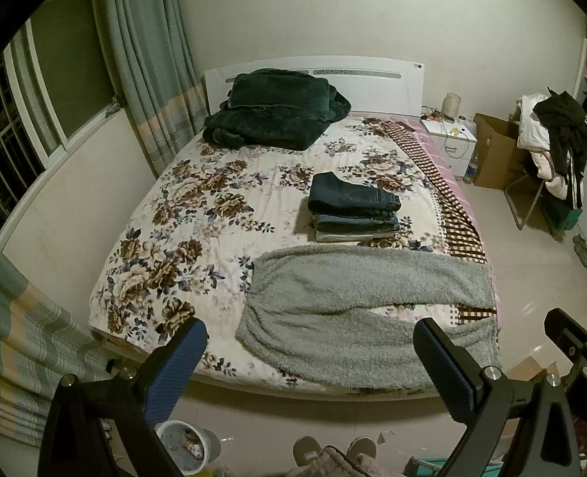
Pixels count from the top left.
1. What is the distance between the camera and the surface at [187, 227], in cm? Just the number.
105.0
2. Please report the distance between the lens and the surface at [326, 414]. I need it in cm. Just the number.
98.6
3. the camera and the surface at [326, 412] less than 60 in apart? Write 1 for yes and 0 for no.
1
